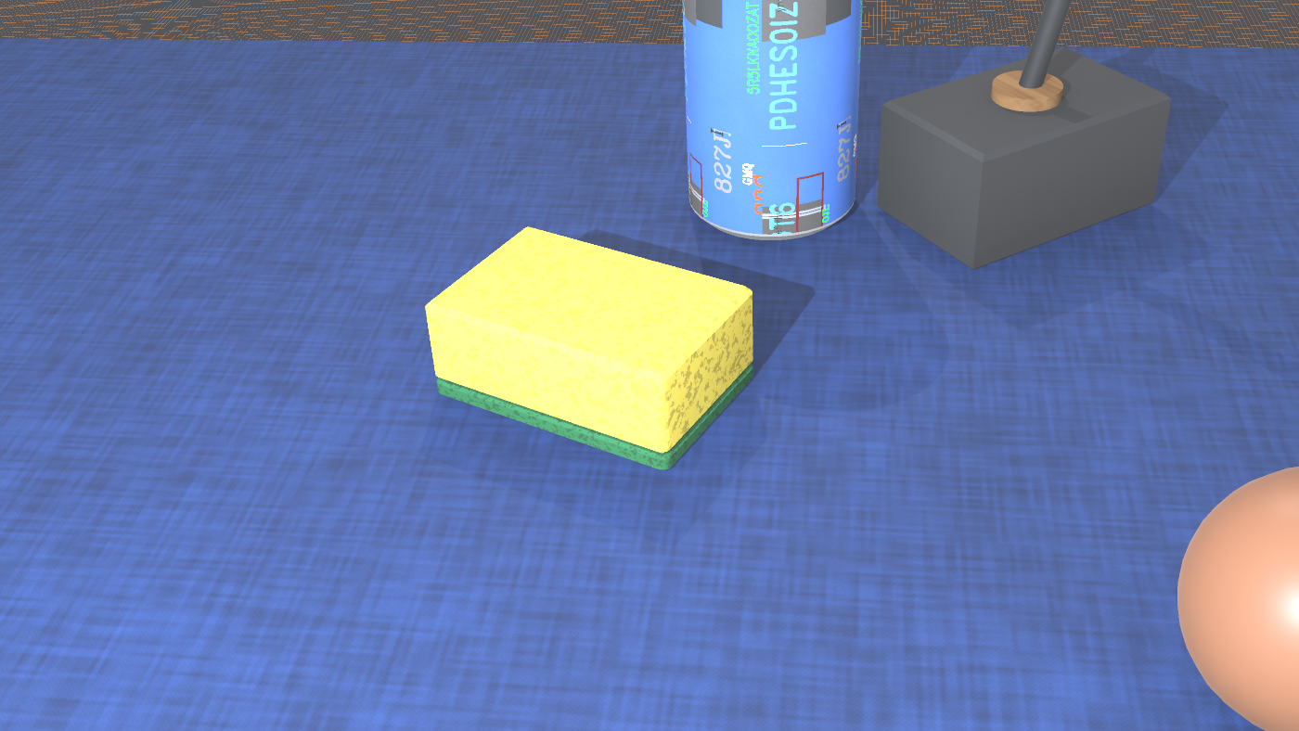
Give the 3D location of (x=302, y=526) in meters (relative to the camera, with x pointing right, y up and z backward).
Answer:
(-0.105, -0.048, -0.452)

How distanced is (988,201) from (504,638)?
245 mm

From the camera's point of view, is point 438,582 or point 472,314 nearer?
point 438,582

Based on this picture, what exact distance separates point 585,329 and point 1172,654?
7.63 inches

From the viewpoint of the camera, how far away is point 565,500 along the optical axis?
0.456 metres

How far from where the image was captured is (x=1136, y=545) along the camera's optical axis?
0.429 metres

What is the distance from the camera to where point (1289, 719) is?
342 mm

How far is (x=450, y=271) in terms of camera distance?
0.570 meters

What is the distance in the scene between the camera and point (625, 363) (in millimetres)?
451

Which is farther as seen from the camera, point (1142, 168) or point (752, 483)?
point (1142, 168)

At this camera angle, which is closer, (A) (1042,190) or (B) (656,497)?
(B) (656,497)

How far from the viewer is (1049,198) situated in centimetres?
55.3

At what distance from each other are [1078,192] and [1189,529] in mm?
169

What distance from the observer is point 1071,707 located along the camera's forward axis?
1.248ft

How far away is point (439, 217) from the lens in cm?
60.5

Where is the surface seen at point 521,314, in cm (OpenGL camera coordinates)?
(-4.0, 1.6, -47.6)

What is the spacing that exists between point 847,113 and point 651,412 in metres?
0.167

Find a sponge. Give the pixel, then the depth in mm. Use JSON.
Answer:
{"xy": [594, 344], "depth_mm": 460}
